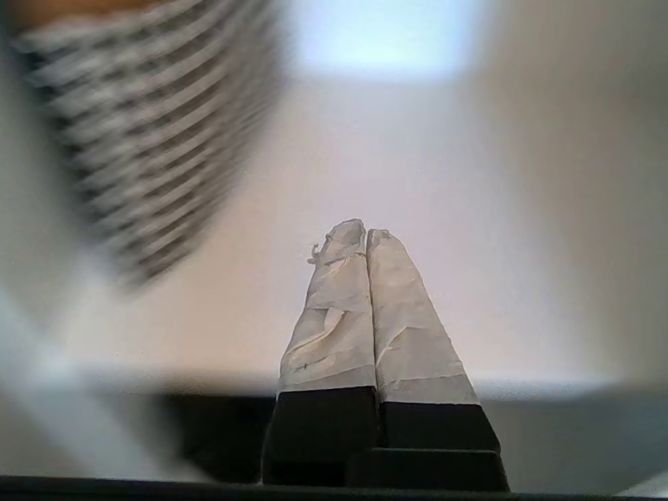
Camera distance of the houndstooth bag at 150,138? No need to be exact. Use a full sentence.
The depth of the houndstooth bag at 150,138 is 14 inches.
Tell me the distance from the viewpoint to the spot at 124,31. No need to be exact. Use a full sentence.
Measured from the camera, the spot at 124,31 is 12 inches away.
please estimate depth for the spot at 586,334
No need to be exact. Use a full sentence.
The spot at 586,334 appears at a camera distance of 16 inches.
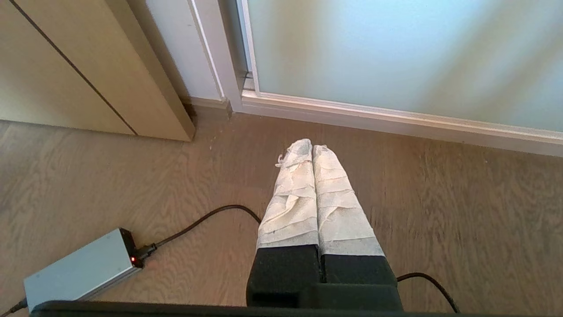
Camera distance of the spot at 491,244? No need to be exact. Use a full sentence.
The depth of the spot at 491,244 is 27 inches.
Tell me the distance from the viewpoint to the spot at 210,58. No need to be exact. Use a full sentence.
Measured from the camera, the spot at 210,58 is 26 inches away.
please estimate depth for the grey power brick at 84,269
No need to be exact. Use a full sentence.
The grey power brick at 84,269 appears at a camera distance of 25 inches.
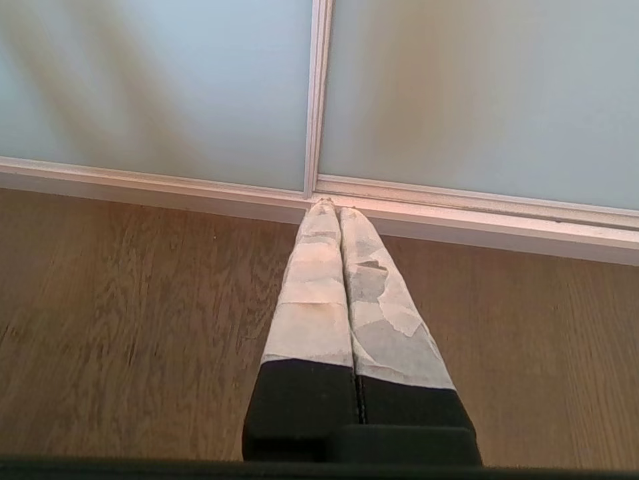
Camera distance of the door at 87,74? No need to be exact. Use a full sentence.
The depth of the door at 87,74 is 21 inches.
Tell me the distance from the viewpoint to the bottom rail at 506,223. No need to be exact. Use a full sentence.
Measured from the camera, the bottom rail at 506,223 is 29 inches away.
please estimate depth for the spot at 547,175
No need to be exact. Use a full sentence.
The spot at 547,175 appears at a camera distance of 26 inches.
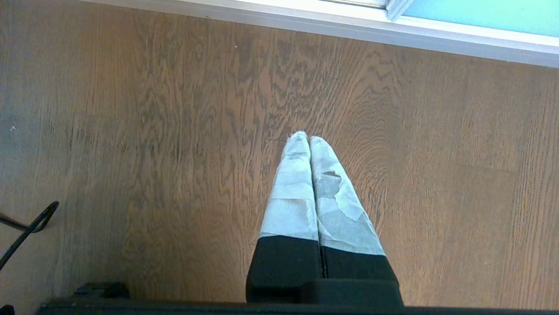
Camera distance of the spot at 8,197? No need to be exact. Use a full sentence.
The depth of the spot at 8,197 is 22 inches.
Tell me the distance from the viewpoint to the spot at 88,235. No need to be exact. Use a full sentence.
Measured from the camera, the spot at 88,235 is 23 inches away.
please estimate depth for the floor at 131,131
No need to be exact. Use a full sentence.
The floor at 131,131 appears at a camera distance of 22 inches.
